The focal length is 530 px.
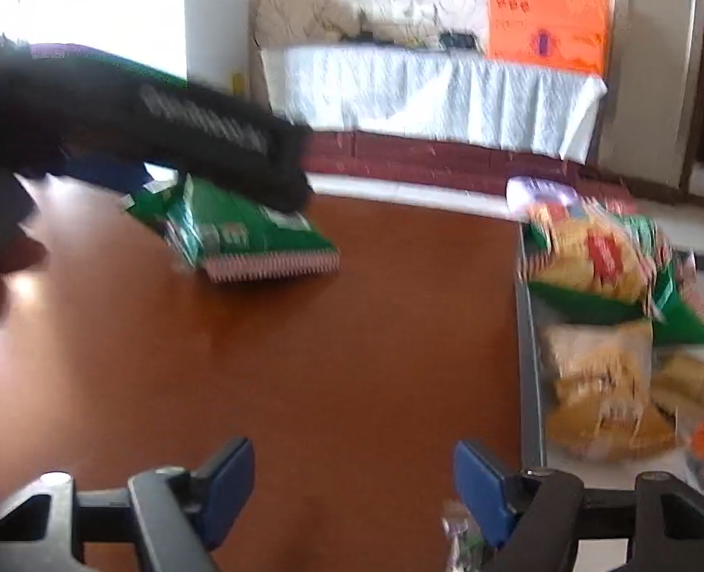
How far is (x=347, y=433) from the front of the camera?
237 mm

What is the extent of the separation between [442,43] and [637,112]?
34.41 inches

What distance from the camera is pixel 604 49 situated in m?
1.486

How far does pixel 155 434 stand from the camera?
0.232 metres

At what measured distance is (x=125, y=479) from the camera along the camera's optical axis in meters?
0.207

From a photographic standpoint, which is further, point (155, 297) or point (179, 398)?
point (155, 297)

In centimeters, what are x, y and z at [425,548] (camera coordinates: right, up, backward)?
(2.8, -9.9, -17.9)

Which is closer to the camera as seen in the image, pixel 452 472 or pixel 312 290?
pixel 452 472

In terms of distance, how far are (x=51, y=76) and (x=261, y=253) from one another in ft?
0.747

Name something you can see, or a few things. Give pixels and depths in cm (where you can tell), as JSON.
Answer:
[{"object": "tray", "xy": [524, 345]}, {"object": "green bag", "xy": [241, 232], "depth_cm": 32.0}, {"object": "small clear wrapper", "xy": [459, 550]}]

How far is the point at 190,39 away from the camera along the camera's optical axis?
1727 mm

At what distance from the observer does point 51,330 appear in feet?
1.012

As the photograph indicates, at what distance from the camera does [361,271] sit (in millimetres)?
375

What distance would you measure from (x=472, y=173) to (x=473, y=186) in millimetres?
51

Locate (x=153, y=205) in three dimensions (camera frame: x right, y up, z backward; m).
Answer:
(-0.142, 0.059, -0.355)

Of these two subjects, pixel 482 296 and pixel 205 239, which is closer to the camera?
pixel 205 239

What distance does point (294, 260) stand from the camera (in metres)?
0.347

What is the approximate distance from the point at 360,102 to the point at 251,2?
88.6cm
